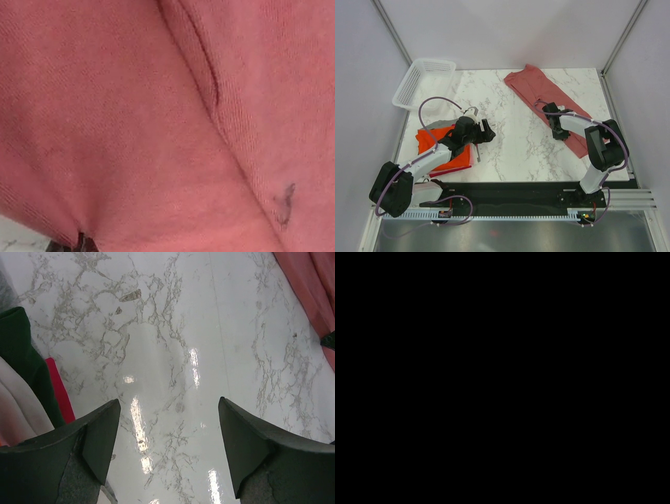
distance from camera to pixel 181,165, in mm? Digits only.
153

camera to the t-shirt near 57,48 distance pls
I need it in mm. Digits only.
117

Estimate the camera's range to pixel 297,25. I need it in mm. Digits only.
156

